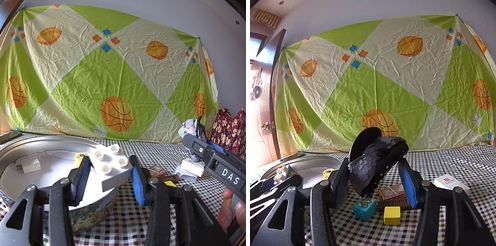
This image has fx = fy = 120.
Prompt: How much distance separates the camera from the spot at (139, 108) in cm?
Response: The depth of the spot at (139, 108) is 54.5 cm.

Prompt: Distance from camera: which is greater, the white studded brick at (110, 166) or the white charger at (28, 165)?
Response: Of the pair the white studded brick at (110, 166) and the white charger at (28, 165), the one farther out is the white charger.

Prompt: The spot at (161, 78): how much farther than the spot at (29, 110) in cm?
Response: Along the optical axis, the spot at (161, 78) is offset behind the spot at (29, 110) by 12.9 cm.

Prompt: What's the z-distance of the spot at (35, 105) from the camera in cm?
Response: The camera is separated from the spot at (35, 105) by 42.6 cm.

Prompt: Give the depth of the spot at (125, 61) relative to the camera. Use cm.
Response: The spot at (125, 61) lies at roughly 48.9 cm from the camera.

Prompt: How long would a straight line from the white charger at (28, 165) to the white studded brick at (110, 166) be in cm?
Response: The direct distance between the white charger at (28, 165) and the white studded brick at (110, 166) works out to 22.8 cm.

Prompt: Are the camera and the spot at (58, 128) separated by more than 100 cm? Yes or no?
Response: no

